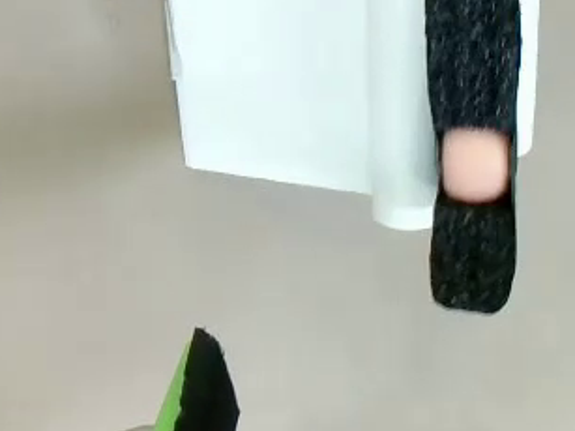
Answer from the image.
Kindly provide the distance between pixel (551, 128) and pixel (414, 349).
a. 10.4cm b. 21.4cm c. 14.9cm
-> c
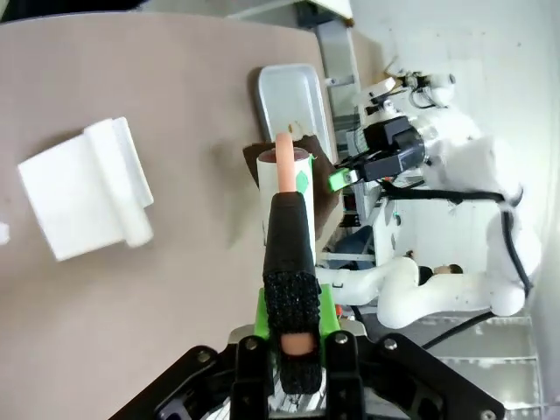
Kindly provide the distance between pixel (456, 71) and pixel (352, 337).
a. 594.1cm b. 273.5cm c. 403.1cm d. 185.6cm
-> c
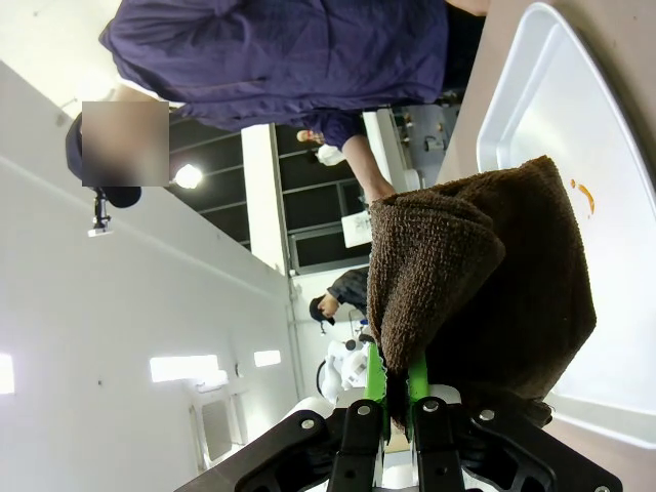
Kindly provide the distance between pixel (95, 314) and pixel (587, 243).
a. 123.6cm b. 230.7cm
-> b
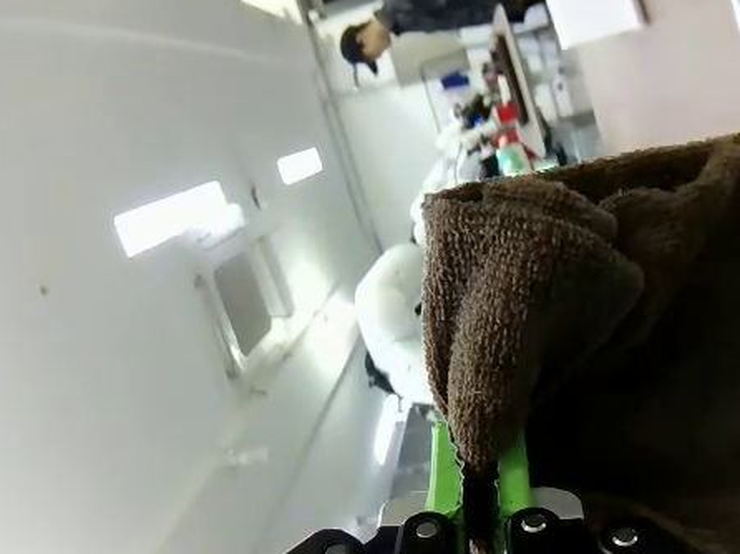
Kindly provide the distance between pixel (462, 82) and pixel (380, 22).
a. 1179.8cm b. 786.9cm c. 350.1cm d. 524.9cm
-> c
